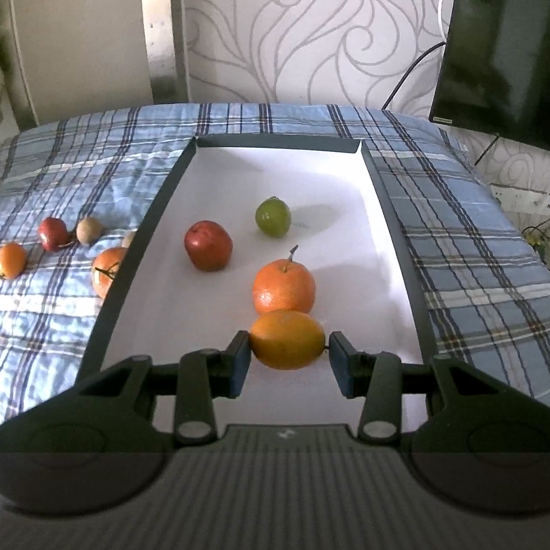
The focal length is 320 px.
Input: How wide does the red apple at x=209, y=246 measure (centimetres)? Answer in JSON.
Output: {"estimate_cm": 3.1}
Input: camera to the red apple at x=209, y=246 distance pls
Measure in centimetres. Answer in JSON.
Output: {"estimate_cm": 20.5}
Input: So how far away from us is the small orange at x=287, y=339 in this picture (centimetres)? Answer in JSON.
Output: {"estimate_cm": 13.2}
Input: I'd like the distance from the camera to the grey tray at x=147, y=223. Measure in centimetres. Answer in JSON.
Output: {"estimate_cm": 20.6}
